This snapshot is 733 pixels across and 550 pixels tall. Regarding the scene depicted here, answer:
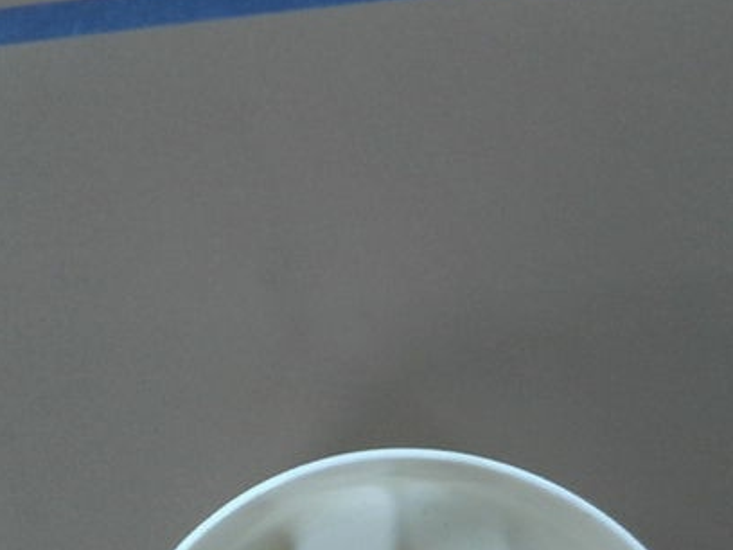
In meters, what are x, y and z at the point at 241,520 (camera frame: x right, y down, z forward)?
(-0.027, 0.053, 0.176)

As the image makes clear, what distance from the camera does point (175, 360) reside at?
0.674ft

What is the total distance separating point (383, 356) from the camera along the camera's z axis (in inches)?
7.98

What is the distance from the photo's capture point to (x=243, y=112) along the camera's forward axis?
0.211m

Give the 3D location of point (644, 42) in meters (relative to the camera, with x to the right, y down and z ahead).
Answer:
(0.067, -0.056, 0.208)

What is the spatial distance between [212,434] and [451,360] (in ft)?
0.201

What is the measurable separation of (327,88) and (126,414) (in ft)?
0.312

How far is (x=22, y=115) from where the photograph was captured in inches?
8.45

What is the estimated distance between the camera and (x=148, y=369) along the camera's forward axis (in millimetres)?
206

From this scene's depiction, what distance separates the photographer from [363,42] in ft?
0.695

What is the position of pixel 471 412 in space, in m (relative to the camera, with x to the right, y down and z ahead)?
(0.025, 0.033, 0.200)

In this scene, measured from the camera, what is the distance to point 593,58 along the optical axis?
208 millimetres

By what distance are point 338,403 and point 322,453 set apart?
13mm

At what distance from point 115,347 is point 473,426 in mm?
91

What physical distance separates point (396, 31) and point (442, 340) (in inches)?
3.05

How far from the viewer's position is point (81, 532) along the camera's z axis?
0.202 m

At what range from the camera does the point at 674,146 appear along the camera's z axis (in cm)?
20.5

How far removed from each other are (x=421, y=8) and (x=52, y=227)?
0.107 metres
